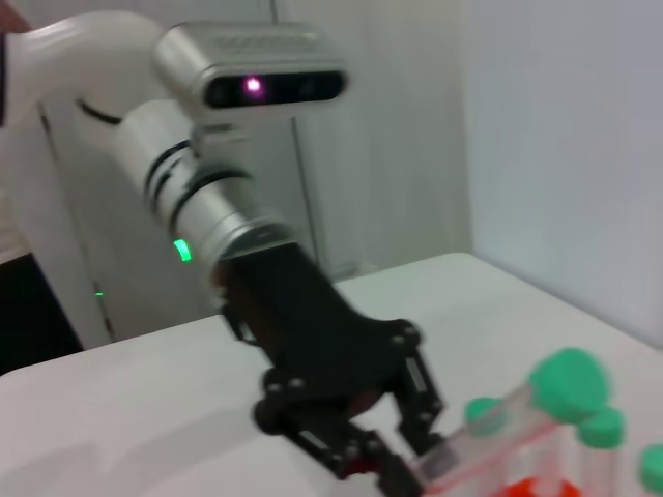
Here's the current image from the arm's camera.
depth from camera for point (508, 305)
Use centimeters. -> 69.8 centimeters
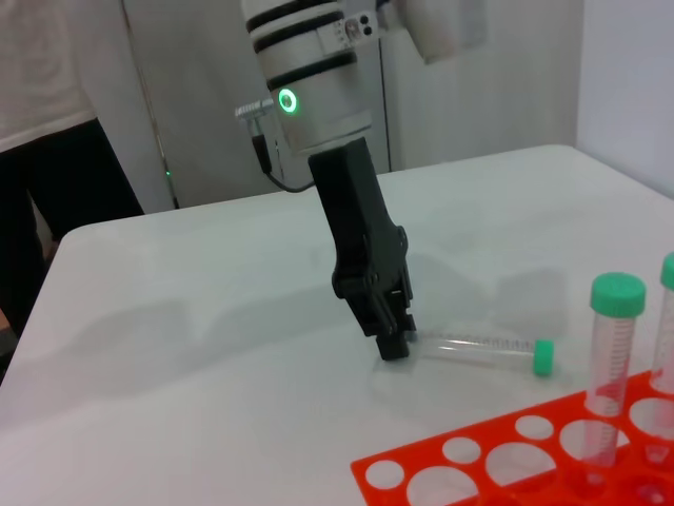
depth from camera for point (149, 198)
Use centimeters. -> 217.9 centimeters
